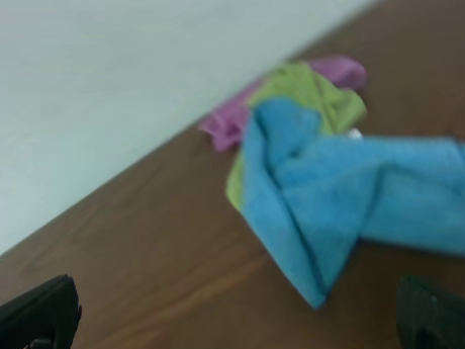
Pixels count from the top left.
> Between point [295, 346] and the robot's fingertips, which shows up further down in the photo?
Point [295, 346]
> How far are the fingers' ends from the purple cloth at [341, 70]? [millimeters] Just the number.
382
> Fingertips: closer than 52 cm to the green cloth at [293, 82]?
Yes
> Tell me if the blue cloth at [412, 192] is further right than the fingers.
Yes
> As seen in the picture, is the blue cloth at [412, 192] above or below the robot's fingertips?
Above
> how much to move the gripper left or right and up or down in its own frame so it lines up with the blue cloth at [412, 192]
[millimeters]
right 147 and down 48
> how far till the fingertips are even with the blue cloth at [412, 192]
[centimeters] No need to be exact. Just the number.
17
